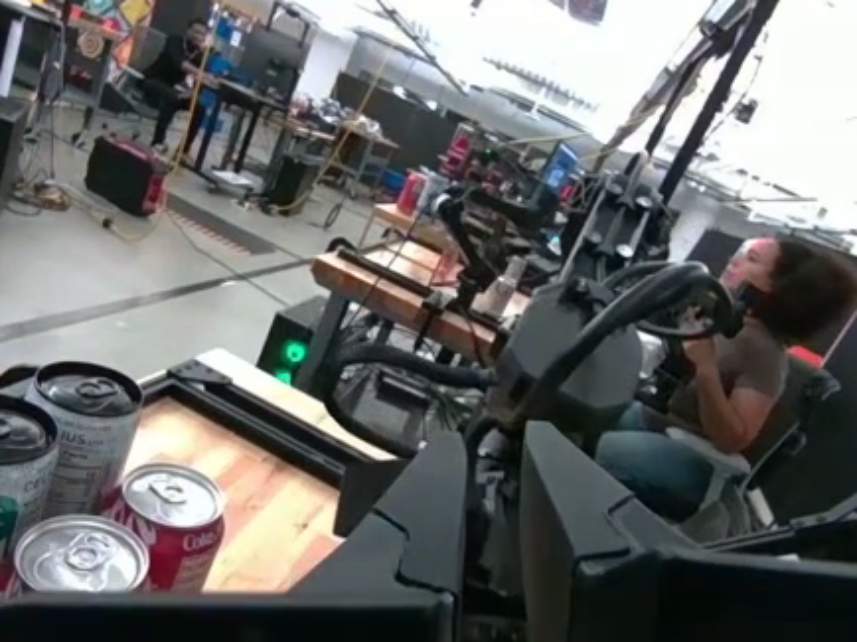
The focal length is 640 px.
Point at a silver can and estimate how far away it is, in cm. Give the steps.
Position in the image: (89, 396)
Endpoints: (78, 364), (100, 494)
Apparent size = sqrt((100 - 78)**2 + (494 - 364)**2) = 132 px
True size ~ 7.3 cm
Distance from the camera = focal length * true size / apparent size = 640 * 7.3 / 132 = 35.4 cm
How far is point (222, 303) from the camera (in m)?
3.634
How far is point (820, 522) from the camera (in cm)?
62.6
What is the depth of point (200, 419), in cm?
75.5
